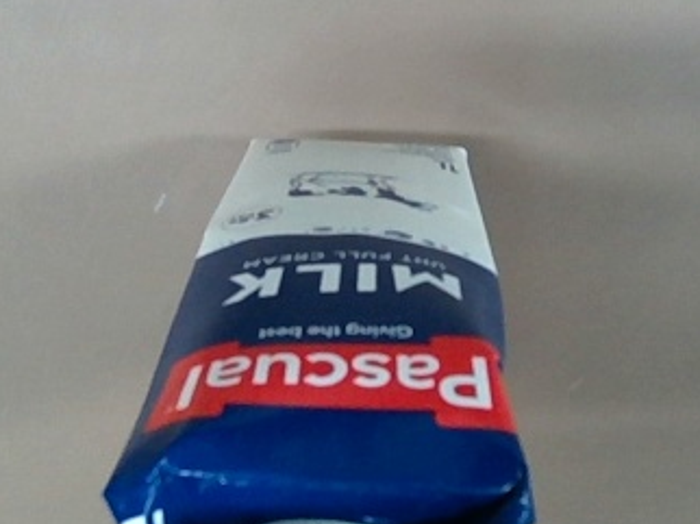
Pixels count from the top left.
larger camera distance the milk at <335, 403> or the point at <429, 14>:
The point at <429, 14>.
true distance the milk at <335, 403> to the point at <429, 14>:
236 millimetres.
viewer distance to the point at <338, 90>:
341 millimetres.
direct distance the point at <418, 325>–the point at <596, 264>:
229 millimetres.
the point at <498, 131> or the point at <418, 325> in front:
The point at <418, 325>.
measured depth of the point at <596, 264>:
364 millimetres.
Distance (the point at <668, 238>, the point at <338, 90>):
157 millimetres.
